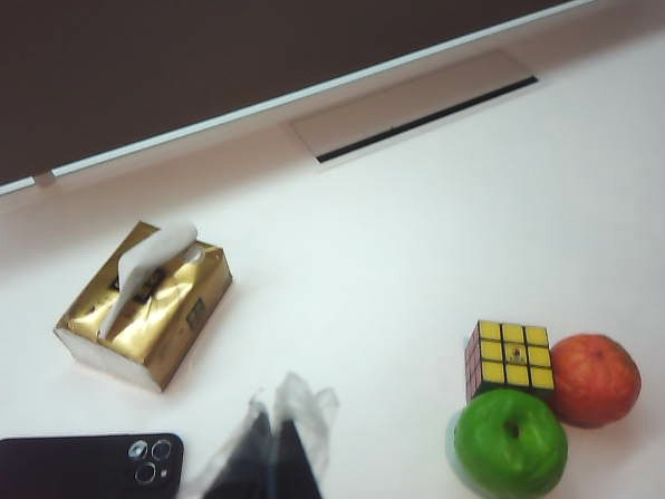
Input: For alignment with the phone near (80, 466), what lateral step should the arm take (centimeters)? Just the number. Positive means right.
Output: -19
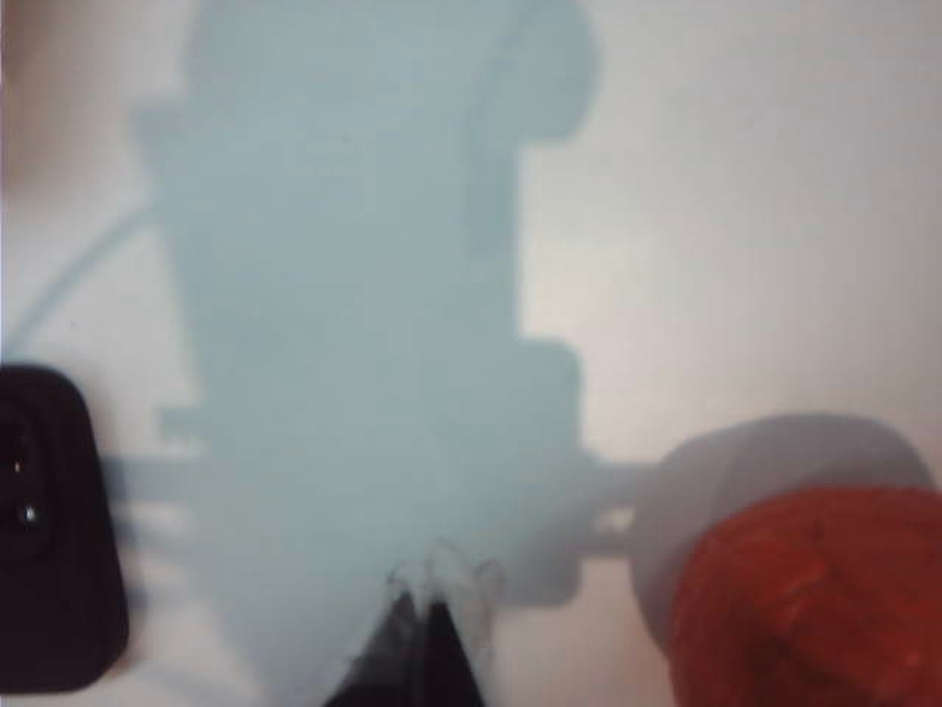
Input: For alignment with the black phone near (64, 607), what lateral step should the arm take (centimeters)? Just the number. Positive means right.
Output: -9
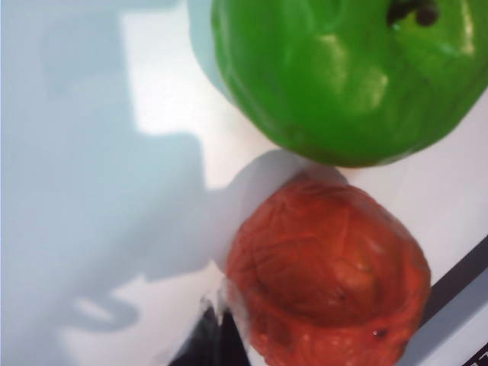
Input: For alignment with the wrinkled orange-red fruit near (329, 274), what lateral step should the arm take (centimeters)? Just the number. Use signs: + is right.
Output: 3
